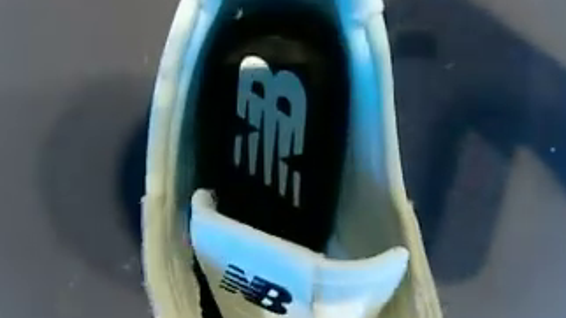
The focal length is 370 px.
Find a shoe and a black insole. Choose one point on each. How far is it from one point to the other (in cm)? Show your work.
Shoe: pixel (278, 225), depth ≈ 15.4 cm
Black insole: pixel (271, 129), depth ≈ 14.4 cm
Gap in the image plane ≈ 3.9 cm
Depth gap = 15.4 - 14.4 = 1.0 cm
Straight-line distance = √(gap in the image plane² + depth gap²) = √(3.9² + 1.0²) = 4.0 cm
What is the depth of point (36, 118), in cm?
15.7
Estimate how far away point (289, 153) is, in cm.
14.7
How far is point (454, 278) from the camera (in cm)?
22.2
